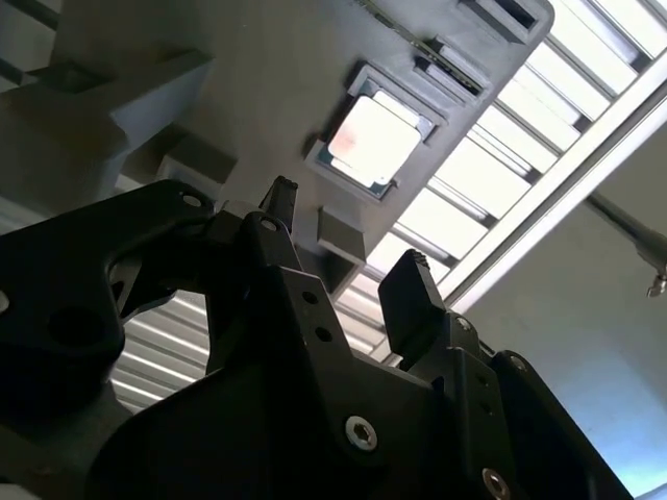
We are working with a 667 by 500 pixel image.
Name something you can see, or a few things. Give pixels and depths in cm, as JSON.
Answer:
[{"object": "cpu", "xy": [375, 141], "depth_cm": 23.0}]

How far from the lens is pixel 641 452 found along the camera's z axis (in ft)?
6.23

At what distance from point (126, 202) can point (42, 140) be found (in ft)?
0.12

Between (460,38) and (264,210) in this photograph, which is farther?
(460,38)

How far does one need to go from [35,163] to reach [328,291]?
18.2 centimetres

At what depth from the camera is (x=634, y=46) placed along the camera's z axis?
22.7 cm

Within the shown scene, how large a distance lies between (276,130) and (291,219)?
0.13 metres

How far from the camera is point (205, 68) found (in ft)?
0.71

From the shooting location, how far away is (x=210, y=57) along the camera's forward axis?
0.721ft

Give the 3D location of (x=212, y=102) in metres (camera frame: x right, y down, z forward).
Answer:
(-0.068, -0.083, 0.233)

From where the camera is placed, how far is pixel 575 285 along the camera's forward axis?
135.9 cm

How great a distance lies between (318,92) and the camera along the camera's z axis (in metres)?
0.23

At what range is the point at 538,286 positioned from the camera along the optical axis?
136.1cm

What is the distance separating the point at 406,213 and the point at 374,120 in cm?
7.6

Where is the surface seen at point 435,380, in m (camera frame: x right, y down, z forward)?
(0.024, 0.031, 0.096)

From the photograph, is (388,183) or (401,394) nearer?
(401,394)

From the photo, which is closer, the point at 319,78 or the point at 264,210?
the point at 264,210

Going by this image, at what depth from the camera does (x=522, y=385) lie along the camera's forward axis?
102 millimetres
